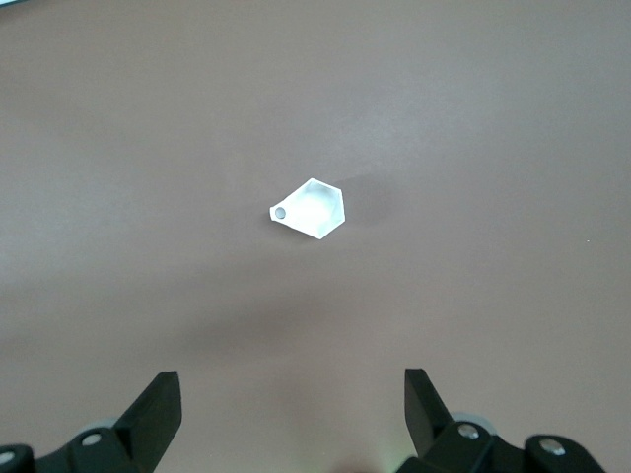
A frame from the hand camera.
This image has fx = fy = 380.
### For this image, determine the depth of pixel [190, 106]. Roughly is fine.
25 inches

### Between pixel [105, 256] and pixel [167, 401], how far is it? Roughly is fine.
25 inches

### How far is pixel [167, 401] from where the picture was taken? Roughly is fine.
5 inches

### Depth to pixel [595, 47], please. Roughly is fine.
23 inches

